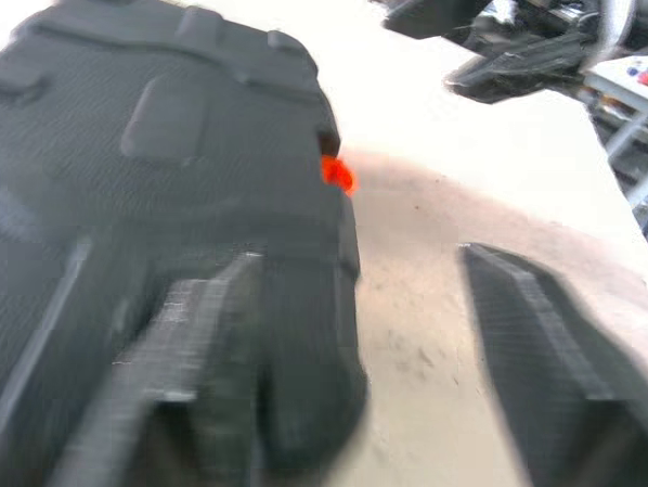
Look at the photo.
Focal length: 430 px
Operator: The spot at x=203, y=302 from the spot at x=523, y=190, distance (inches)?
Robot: It's about 13.1in.
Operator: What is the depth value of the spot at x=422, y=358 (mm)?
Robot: About 177mm.
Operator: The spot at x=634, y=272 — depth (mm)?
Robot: Approximately 308mm.
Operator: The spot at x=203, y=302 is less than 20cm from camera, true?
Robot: Yes.
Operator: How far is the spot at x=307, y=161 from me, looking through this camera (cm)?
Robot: Looks like 17.4cm.
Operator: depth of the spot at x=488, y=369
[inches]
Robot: Maybe 3.5in.
